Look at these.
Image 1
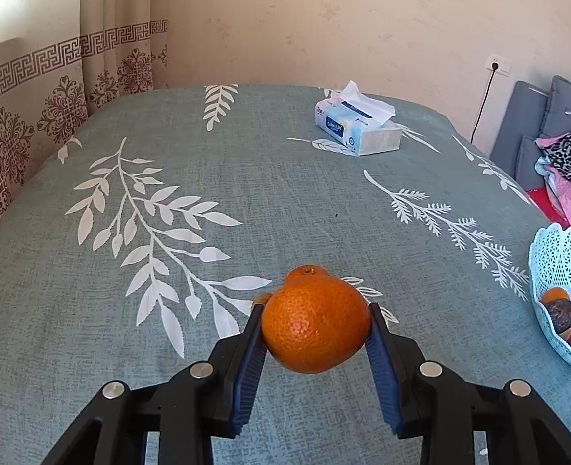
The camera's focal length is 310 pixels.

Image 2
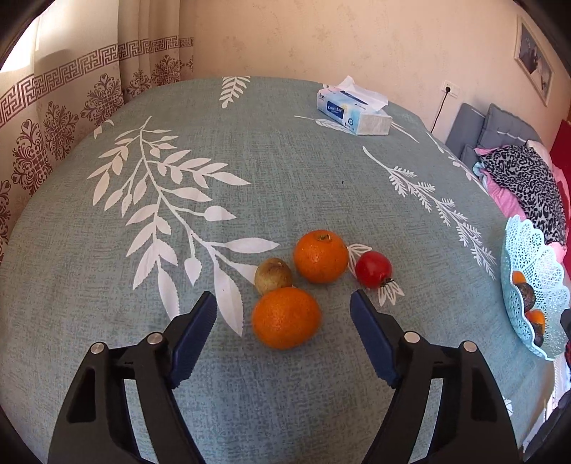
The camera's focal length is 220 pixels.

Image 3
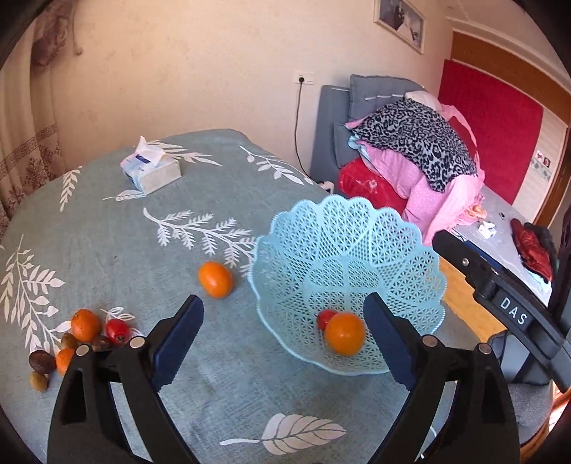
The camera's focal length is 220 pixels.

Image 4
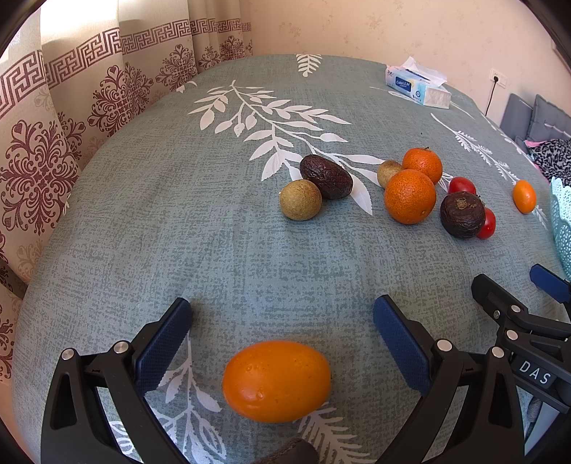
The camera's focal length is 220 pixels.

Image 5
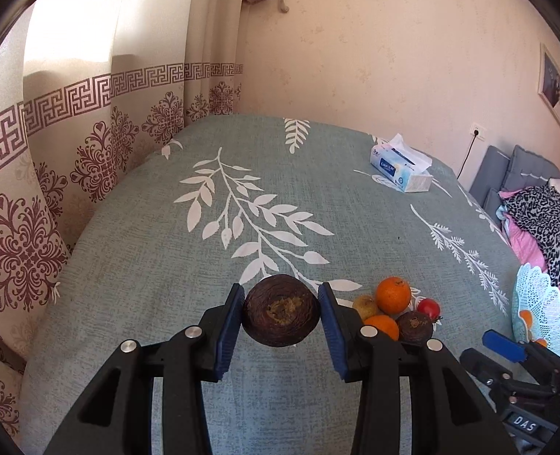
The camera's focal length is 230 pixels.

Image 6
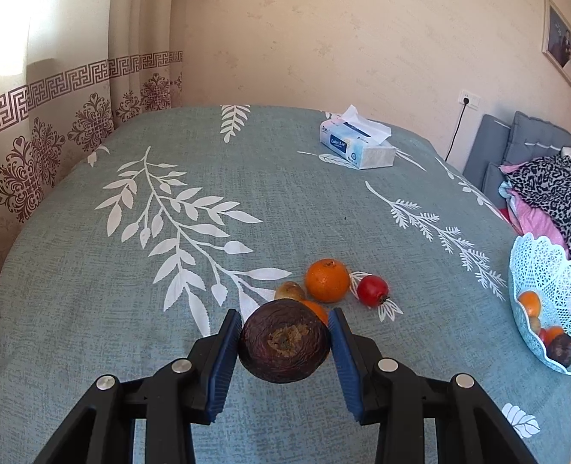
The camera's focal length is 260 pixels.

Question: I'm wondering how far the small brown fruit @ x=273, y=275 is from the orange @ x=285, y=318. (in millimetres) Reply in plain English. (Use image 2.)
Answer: My estimate is 34 mm.

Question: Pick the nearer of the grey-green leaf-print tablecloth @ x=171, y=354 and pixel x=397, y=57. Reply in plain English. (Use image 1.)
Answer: The grey-green leaf-print tablecloth @ x=171, y=354 is closer.

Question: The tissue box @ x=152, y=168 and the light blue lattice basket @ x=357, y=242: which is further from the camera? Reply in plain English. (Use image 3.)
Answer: The tissue box sits farther back.

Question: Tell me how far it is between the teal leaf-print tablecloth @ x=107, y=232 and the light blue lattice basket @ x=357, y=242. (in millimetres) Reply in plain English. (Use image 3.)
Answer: Just about 394 mm.

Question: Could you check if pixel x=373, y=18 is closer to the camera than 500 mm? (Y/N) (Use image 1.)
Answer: N

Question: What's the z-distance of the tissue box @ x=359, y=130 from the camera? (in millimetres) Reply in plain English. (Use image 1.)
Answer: 414 mm or so.

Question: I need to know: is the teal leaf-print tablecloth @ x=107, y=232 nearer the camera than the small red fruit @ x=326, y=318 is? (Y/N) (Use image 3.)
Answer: N

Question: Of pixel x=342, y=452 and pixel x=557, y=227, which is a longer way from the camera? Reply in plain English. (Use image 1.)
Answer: Pixel x=557, y=227 lies farther out.

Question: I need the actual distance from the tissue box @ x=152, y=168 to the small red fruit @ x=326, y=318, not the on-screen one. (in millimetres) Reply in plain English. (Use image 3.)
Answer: Approximately 382 mm.

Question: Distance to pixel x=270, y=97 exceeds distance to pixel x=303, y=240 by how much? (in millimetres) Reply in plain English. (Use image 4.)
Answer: Roughly 150 mm.

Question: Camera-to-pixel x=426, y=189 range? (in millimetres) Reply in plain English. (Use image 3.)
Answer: Approximately 1000 mm.

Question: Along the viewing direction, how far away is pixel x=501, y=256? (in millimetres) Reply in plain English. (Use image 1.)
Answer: 304 mm, roughly.

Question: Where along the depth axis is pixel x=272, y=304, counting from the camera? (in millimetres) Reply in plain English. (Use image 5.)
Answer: I'd say 106 mm.

